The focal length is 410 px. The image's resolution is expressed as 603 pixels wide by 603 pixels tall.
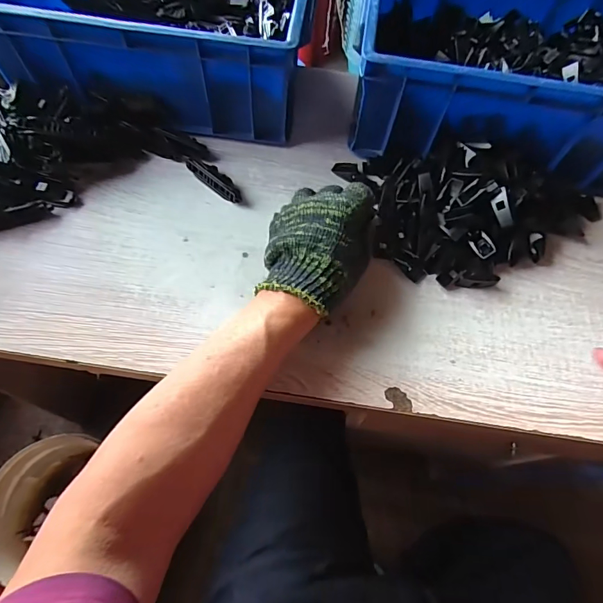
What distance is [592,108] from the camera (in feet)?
1.31

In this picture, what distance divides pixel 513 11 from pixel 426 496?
0.99 metres

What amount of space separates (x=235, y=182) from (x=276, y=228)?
115 millimetres

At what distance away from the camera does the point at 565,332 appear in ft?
1.35

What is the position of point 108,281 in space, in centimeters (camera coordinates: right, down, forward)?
(-19.4, -2.0, 40.8)

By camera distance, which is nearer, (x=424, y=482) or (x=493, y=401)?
(x=493, y=401)

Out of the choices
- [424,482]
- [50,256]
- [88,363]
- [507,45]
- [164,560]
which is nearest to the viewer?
[164,560]

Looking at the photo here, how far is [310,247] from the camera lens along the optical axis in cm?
36.1

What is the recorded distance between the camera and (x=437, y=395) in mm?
375

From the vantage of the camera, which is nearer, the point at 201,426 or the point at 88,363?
the point at 201,426

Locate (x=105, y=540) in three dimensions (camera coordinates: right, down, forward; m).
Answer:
(-0.112, 0.137, 0.233)

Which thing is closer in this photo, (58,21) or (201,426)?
(201,426)

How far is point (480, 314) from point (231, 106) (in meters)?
0.35

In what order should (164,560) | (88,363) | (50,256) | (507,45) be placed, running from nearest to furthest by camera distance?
1. (164,560)
2. (88,363)
3. (50,256)
4. (507,45)

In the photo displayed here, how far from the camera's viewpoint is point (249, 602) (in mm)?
421

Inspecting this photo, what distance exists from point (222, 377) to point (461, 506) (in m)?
0.92

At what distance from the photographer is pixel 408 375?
0.38 m

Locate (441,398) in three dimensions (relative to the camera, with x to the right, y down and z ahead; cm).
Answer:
(12.9, 8.9, 37.5)

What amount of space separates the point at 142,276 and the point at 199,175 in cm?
13.7

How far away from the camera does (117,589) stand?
0.733 feet

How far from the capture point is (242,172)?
18.90 inches

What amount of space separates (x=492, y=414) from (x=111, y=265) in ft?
1.30

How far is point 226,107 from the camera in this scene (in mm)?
460
